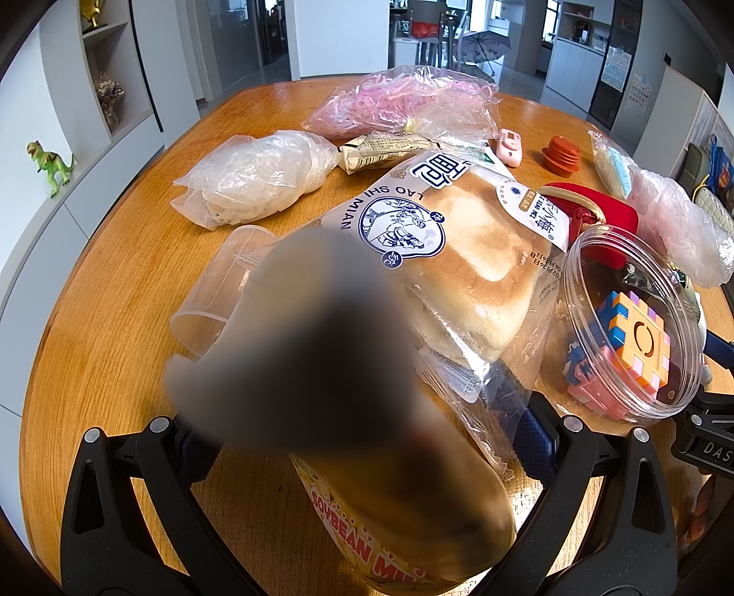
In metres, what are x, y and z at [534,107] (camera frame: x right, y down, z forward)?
(0.298, -0.341, 0.363)

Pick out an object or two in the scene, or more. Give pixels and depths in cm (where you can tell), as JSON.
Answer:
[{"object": "clear measuring cup", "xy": [216, 298]}, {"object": "bagged bread loaf", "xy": [473, 257], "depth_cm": 8.2}, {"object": "red pouch", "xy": [592, 216], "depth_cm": 11.1}, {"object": "clear plastic jar", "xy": [633, 321]}, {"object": "yellow soybean milk carton", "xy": [404, 527]}]

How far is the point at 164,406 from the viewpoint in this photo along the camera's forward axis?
3.82 inches

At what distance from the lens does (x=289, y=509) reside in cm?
7.9

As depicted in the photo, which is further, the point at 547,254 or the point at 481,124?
the point at 481,124

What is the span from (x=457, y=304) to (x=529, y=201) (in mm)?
59

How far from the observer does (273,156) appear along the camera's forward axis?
0.435ft

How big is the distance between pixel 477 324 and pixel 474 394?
0.82 inches

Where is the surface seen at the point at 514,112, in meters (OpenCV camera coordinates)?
(0.220, -0.276, 0.320)

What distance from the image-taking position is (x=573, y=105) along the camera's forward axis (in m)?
2.262

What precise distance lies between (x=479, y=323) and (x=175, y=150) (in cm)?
36.6

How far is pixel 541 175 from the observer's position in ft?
0.686

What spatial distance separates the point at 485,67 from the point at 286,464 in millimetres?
4374

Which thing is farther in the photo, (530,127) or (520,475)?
(530,127)

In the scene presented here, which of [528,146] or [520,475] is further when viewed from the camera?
[528,146]

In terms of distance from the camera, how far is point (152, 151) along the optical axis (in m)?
0.846

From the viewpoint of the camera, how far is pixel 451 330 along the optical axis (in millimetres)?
75

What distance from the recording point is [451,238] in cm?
8.4
